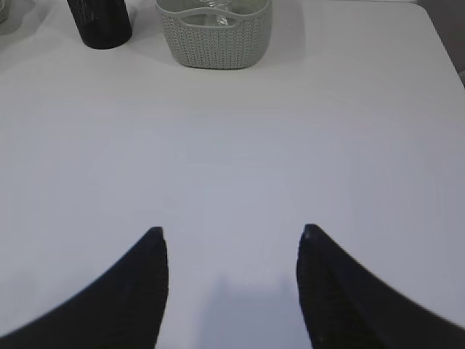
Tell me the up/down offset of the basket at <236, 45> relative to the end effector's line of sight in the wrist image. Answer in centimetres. up: 1.6cm
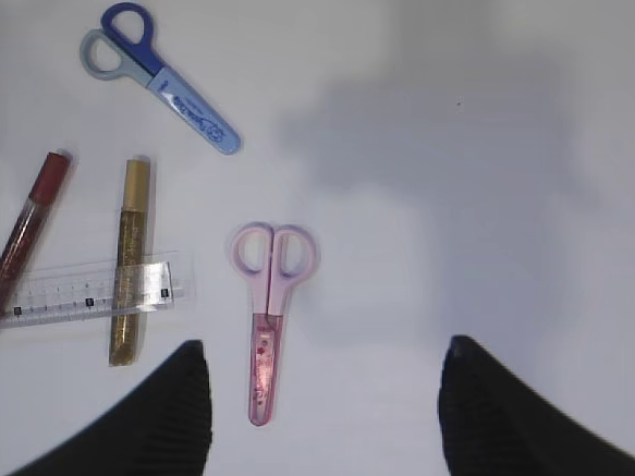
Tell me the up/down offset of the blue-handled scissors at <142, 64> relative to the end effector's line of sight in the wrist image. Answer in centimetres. up: 3.4cm
